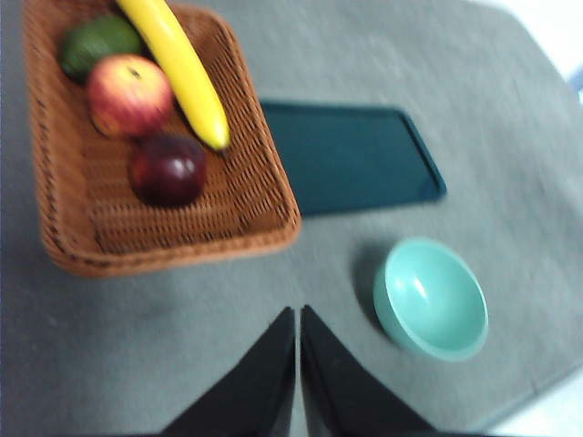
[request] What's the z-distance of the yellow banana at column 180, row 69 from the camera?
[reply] 40.1 cm.
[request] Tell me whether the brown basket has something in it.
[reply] Yes, the brown basket has something in it.
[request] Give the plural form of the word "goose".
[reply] The plural of "goose" is "geese".
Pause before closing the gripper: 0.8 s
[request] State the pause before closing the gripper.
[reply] 0.8 s
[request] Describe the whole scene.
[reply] A brown woven basket holding a banana and other round produce sits on a grey tabletop. Near it are a dark flat tray and a mint-green bowl or cup. Dark gripper fingers reach in from the bottom edge.
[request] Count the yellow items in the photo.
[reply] There is one yellow item.
